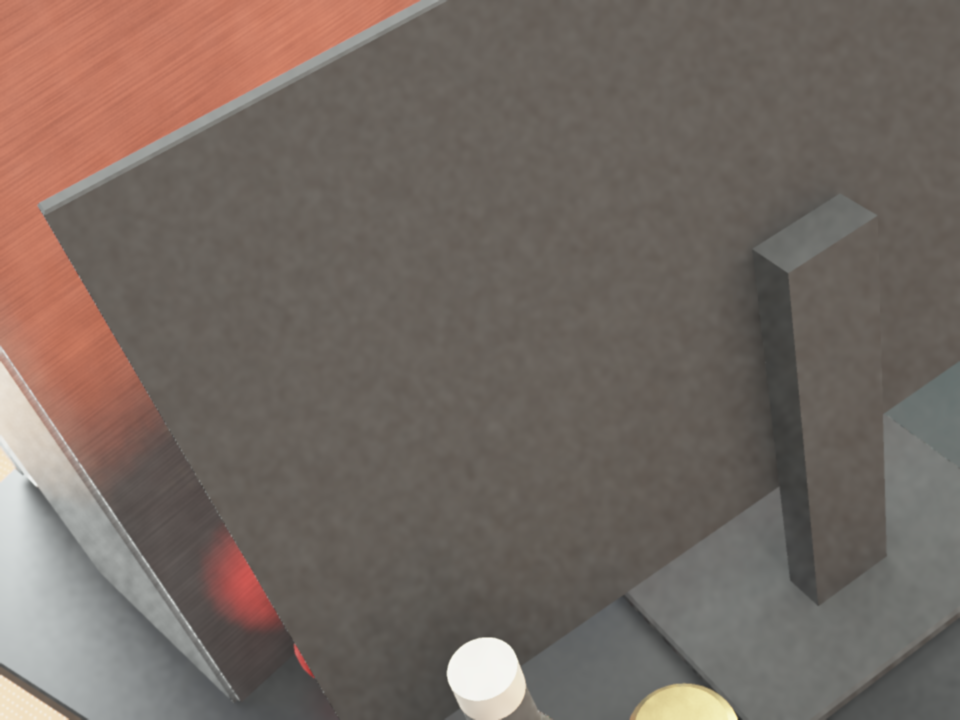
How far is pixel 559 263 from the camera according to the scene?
22.13 inches

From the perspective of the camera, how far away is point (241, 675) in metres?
0.84

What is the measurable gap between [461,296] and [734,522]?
374 mm

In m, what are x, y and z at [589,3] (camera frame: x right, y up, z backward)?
(0.042, 0.135, -0.499)

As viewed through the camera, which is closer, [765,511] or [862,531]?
[862,531]

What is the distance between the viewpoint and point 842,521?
75.2 centimetres

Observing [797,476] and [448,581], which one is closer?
[448,581]

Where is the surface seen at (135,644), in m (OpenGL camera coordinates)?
(-0.236, -0.195, -0.903)

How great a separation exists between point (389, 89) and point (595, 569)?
31.8cm

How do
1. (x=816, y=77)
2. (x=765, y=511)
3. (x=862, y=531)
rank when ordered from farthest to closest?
(x=765, y=511) → (x=862, y=531) → (x=816, y=77)

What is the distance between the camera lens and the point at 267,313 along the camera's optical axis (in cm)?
49.4

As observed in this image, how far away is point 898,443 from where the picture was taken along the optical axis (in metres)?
0.86

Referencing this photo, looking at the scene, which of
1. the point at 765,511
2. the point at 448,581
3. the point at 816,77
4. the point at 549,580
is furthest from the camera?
the point at 765,511

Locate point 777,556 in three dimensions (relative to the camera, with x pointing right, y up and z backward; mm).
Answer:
(186, -123, -822)

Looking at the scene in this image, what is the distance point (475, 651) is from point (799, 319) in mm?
222

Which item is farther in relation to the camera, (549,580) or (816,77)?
(549,580)

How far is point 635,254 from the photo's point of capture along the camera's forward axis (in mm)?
584

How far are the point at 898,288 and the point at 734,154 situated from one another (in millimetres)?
175

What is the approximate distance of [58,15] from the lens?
0.58 m

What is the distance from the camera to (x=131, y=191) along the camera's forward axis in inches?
17.25

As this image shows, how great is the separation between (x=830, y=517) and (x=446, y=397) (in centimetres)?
28.5

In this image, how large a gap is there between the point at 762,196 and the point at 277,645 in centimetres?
44.1

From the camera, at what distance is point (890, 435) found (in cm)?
86.8
